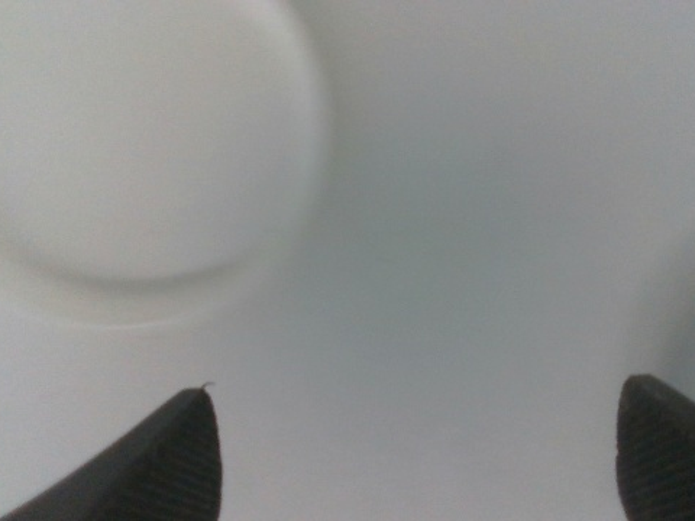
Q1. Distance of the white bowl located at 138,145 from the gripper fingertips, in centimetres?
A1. My estimate: 23.9 centimetres.

